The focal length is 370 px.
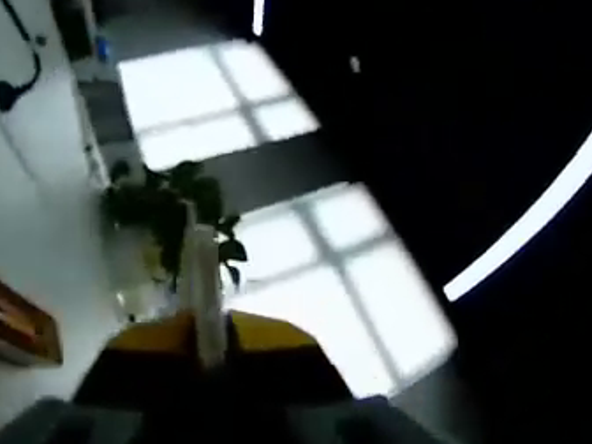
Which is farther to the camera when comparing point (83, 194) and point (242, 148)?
point (242, 148)

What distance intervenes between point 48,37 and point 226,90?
3450 mm

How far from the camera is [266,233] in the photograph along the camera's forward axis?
2.934 meters

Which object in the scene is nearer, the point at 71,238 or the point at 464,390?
the point at 71,238

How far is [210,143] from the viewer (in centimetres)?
329.7

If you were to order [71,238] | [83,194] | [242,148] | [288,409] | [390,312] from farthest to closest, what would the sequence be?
[242,148] > [390,312] > [83,194] > [71,238] > [288,409]

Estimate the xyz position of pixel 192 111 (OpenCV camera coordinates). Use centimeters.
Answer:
(-101.7, -109.2, 345.7)

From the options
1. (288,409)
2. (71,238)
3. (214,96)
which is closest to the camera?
(288,409)

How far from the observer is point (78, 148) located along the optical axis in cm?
57.3

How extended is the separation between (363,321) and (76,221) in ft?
8.368

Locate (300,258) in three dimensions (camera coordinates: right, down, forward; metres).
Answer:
(0.039, 0.282, 2.888)

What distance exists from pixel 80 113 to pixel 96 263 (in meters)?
0.402

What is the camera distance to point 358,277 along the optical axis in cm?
291.0

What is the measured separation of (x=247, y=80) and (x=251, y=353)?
411.0 cm

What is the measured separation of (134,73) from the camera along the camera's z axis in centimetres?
357.1

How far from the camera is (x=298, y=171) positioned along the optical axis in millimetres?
3296

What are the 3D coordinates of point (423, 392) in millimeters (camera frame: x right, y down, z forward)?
(1032, 1330, 2531)

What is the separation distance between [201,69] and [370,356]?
3.382 m

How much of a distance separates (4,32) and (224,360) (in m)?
0.354

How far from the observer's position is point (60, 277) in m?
0.296

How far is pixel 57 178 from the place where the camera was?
1.226 ft

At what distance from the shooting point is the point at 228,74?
3841 millimetres

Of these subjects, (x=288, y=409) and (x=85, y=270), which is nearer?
(x=288, y=409)
